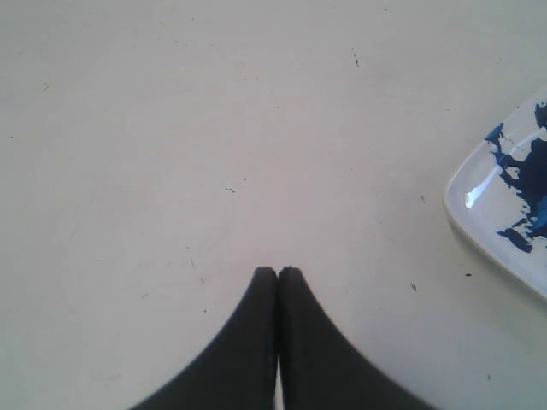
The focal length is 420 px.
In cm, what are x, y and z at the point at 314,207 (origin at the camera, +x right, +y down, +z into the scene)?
(3.1, 1.6, 31.4)

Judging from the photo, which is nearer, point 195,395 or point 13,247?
point 195,395

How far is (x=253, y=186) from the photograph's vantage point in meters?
0.33

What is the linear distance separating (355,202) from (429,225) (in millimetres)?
54

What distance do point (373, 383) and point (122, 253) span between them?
25.5 cm

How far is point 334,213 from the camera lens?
0.31m

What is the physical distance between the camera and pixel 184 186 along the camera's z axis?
33.5 cm

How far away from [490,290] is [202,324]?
0.18m

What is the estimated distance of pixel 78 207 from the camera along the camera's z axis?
32.3 cm

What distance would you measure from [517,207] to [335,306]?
0.15 meters

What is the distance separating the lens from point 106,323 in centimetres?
25.4

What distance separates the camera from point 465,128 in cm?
37.4

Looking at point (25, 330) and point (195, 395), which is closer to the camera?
point (195, 395)

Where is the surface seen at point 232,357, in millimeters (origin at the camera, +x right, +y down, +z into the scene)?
(-7, 30, 74)

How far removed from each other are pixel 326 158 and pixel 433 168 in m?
0.09

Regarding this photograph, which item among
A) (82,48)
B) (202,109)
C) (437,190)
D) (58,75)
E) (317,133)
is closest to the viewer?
(437,190)

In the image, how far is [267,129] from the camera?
0.38m

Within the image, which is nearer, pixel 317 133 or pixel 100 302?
pixel 100 302

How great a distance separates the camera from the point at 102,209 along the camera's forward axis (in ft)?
1.05

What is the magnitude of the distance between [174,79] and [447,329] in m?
0.35

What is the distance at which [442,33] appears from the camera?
1.647 feet

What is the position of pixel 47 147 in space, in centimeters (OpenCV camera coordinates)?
(-20.1, -3.5, 37.9)

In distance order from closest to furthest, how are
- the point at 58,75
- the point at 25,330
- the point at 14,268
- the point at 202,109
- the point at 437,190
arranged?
the point at 25,330 < the point at 14,268 < the point at 437,190 < the point at 202,109 < the point at 58,75
